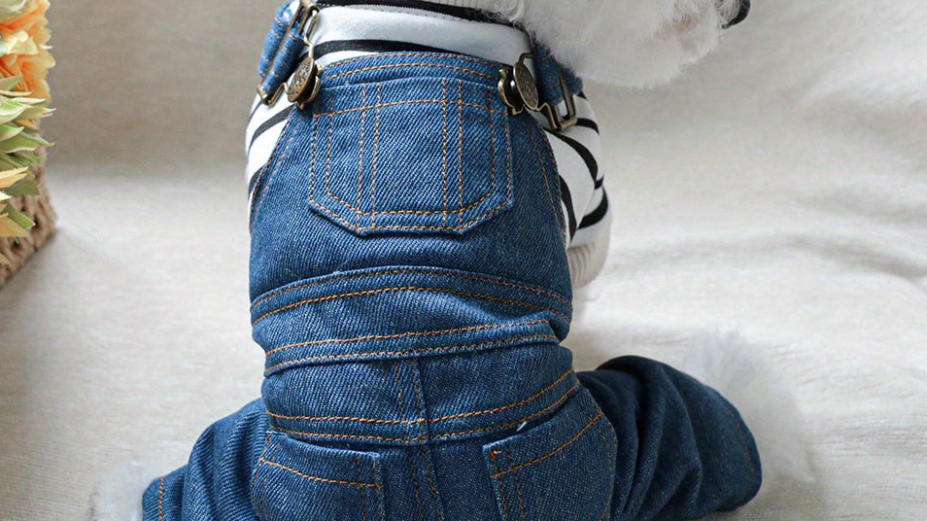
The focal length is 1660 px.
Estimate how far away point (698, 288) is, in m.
0.948
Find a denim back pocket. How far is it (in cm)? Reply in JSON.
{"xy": [409, 155], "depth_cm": 67.3}
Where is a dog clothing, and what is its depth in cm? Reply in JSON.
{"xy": [424, 317], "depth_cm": 65.2}
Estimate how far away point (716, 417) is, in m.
0.748
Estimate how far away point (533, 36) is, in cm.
72.6
